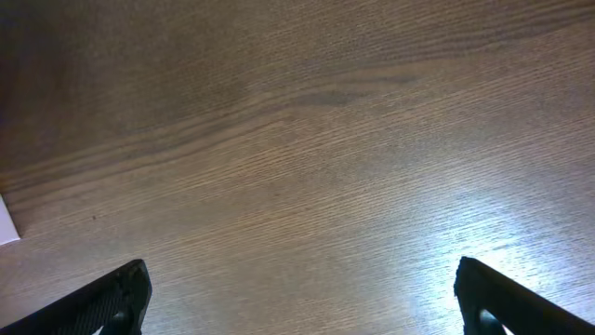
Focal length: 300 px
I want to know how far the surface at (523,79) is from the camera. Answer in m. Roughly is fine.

0.23 m.

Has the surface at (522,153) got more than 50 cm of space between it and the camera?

Nope

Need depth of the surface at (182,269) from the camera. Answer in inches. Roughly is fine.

About 10 in from the camera.

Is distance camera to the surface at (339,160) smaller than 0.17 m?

Nope

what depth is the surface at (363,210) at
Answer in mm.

The surface at (363,210) sits about 247 mm away.

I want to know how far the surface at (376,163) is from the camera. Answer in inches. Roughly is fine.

Its depth is about 10 in.

